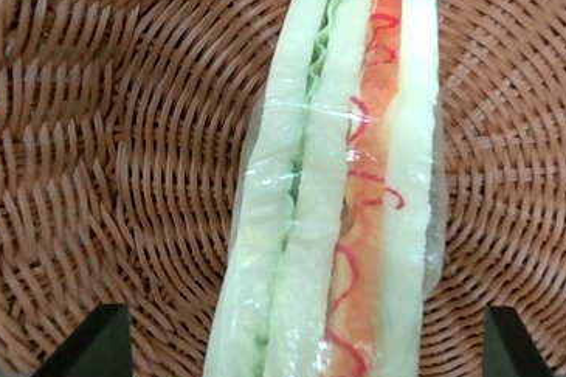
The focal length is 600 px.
The gripper's vertical error to the sandwich @ (338,239), expressed in its own frame, is 25 millimetres up.
Centering the tool tip on the sandwich @ (338,239) calls for a sideways translation of 8 millimetres to the right.
